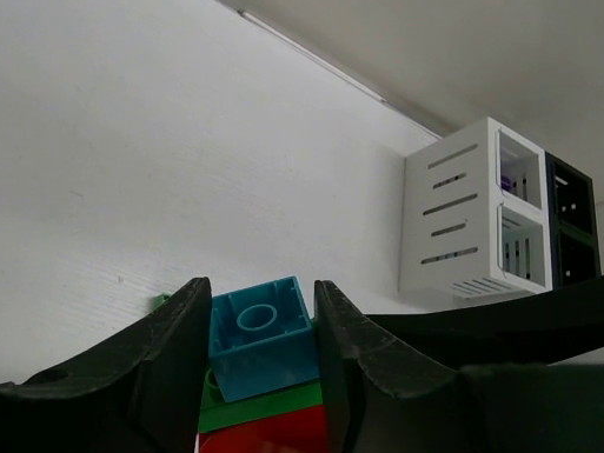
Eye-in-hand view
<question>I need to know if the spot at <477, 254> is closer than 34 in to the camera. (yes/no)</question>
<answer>yes</answer>
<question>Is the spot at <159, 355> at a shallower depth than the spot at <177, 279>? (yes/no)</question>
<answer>yes</answer>
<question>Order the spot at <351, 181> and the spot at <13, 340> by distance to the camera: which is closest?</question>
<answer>Closer: the spot at <13, 340></answer>
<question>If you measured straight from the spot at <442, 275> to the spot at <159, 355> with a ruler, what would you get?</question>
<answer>Estimated: 18.5 in.</answer>
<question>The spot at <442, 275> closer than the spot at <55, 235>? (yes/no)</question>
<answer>no</answer>
